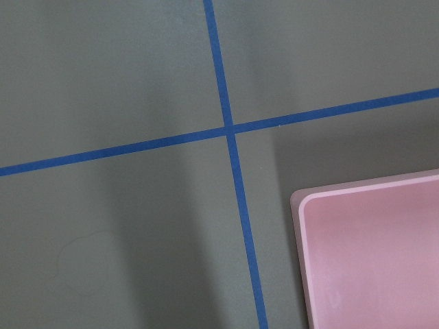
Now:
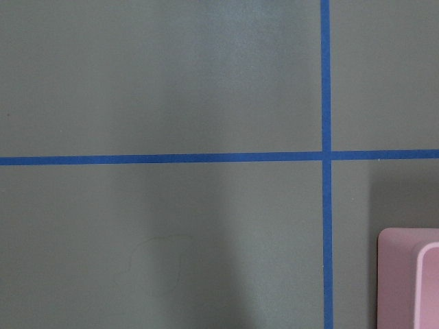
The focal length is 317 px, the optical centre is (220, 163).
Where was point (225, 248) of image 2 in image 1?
[147, 236]
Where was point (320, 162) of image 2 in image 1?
[225, 137]
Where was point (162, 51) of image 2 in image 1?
[54, 53]
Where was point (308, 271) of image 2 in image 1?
[230, 245]
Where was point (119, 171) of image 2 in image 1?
[31, 178]
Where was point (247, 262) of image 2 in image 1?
[170, 247]
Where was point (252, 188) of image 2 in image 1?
[164, 174]
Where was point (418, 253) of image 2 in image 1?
[299, 206]
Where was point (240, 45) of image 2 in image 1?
[129, 35]
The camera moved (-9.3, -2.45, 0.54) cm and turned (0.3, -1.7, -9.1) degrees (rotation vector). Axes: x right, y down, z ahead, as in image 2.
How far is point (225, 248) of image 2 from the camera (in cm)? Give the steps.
Match in image 1: (147, 236)
Lens distortion: small
Corrected for the turn = (147, 236) rotated by (-0.3, 1.7, 9.1) degrees = (146, 226)
Parallax in x = 146 - 225 = -79 px
Pixels from centre = 146 - 220 = -74 px
Depth = (focal length * move right - pixels from centre * move ahead) / parallax = (317 * (-9.3) - (-74) * 0.54) / (-79) = (-2948.1 - (-39.96)) / (-79) = -2908.14 / (-79) = 36.8 cm
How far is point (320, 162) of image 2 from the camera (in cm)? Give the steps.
Match in image 1: (225, 137)
Lens distortion: small
Corrected for the turn = (225, 137) rotated by (-0.3, 1.7, 9.1) degrees = (238, 141)
Parallax in x = 238 - 320 = -82 px
Pixels from centre = 238 - 220 = 18 px
Depth = (focal length * move right - pixels from centre * move ahead) / parallax = (317 * (-9.3) - 18 * 0.54) / (-82) = (-2948.1 - 9.72) / (-82) = -2957.82 / (-82) = 36.1 cm
